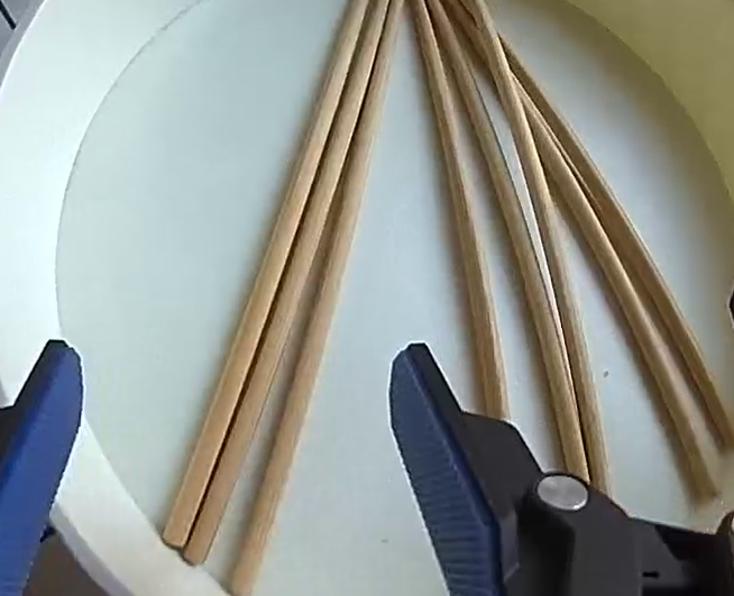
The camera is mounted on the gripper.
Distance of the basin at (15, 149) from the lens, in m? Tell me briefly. The basin at (15, 149) sits 0.163 m from the camera.
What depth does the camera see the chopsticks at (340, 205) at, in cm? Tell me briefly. The chopsticks at (340, 205) is at a depth of 22.2 cm.
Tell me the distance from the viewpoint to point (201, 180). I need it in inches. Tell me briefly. From the viewpoint of this photo, point (201, 180) is 8.6 in away.
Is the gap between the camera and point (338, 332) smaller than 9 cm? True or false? False.
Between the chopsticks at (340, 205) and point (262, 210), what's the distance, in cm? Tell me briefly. A straight line from the chopsticks at (340, 205) to point (262, 210) would be 2.6 cm long.
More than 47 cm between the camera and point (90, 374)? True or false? False.
